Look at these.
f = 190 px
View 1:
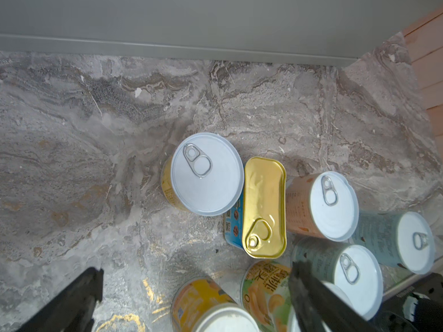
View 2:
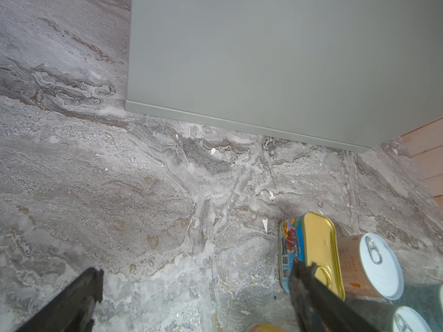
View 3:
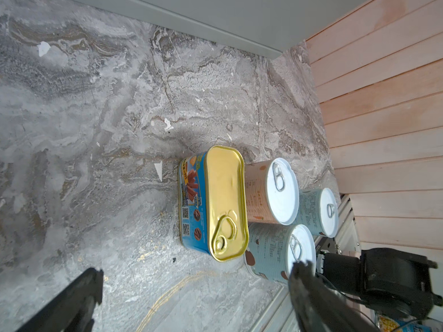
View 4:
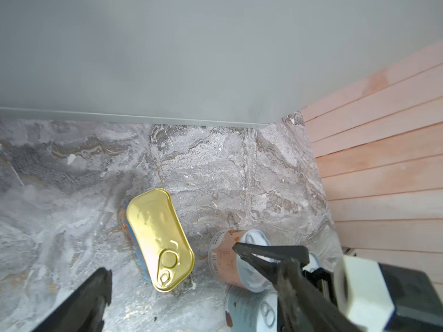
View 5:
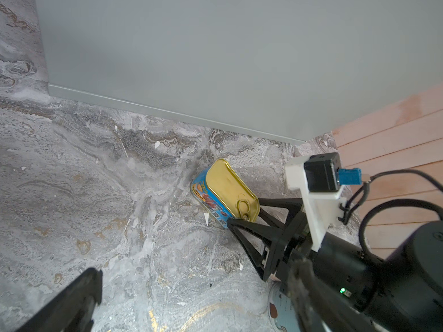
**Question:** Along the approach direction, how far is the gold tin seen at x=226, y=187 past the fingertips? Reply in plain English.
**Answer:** The approach depth from the fingertips to the gold tin seen at x=226, y=187 is about 0.172 meters.

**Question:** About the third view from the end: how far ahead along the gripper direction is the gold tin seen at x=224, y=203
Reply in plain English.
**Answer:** Along the tool axis, the gold tin seen at x=224, y=203 sits beyond the tool tip by 0.092 meters.

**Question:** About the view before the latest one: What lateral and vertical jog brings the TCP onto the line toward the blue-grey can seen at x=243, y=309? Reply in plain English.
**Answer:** Lining up the fingers on the blue-grey can seen at x=243, y=309 means moving them 0.072 meters right and 0.199 meters down.

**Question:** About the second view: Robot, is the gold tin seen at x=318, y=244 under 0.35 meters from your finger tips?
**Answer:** Yes

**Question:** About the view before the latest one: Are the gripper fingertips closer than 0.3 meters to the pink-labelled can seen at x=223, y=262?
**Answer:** Yes

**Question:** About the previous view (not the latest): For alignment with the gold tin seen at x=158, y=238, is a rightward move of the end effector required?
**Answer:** No

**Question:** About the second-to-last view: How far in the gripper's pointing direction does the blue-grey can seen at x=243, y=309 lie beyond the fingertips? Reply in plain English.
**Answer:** Only counting the approach direction, the blue-grey can seen at x=243, y=309 is forward of the fingertip plane by 0.093 meters.

